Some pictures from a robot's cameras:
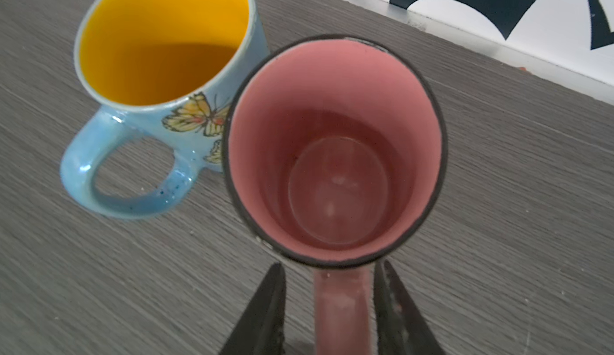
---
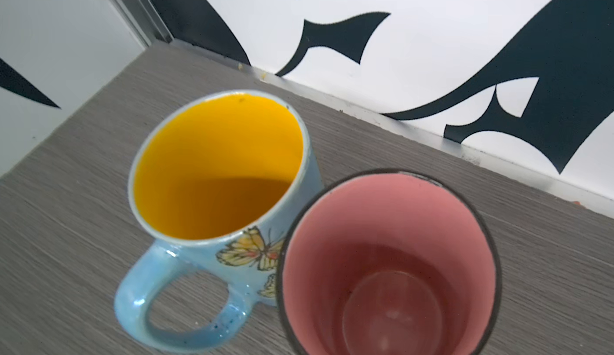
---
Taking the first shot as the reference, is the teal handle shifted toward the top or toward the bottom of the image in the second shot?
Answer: Toward the bottom.
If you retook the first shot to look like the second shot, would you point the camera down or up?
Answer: Up.
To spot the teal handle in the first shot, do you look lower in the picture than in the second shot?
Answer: No.
